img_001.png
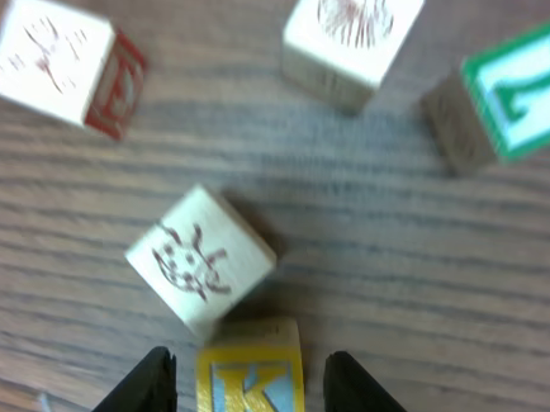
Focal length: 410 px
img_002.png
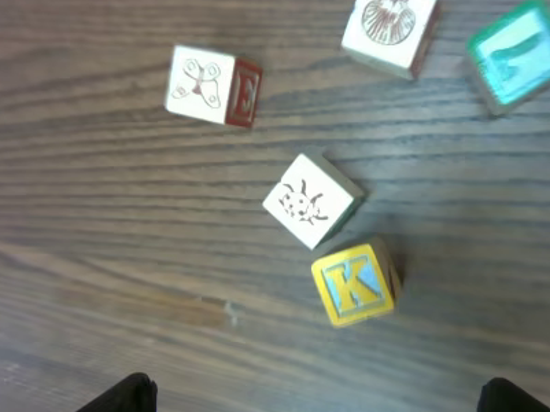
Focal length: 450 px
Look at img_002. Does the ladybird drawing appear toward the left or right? right
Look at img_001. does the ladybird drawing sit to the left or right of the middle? left
